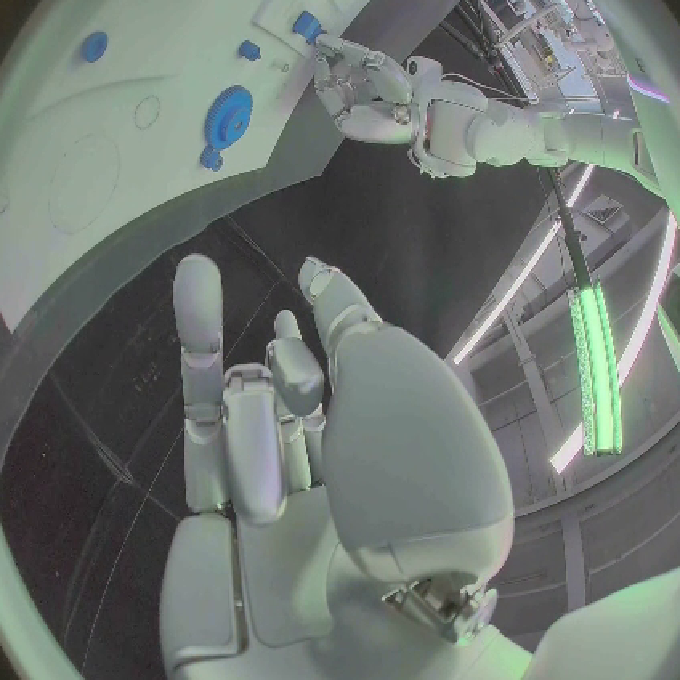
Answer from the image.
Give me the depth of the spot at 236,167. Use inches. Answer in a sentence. That's 10.3 inches.
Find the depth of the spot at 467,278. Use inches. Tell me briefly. Estimated at 44.2 inches.
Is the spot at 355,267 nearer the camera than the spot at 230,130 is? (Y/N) N.
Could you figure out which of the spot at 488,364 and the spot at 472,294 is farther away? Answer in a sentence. The more distant is the spot at 488,364.
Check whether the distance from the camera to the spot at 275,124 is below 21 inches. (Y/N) Y.
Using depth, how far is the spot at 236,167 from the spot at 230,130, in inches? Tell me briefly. Around 3.9 inches.
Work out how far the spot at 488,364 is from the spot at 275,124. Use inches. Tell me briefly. ~119.6 inches
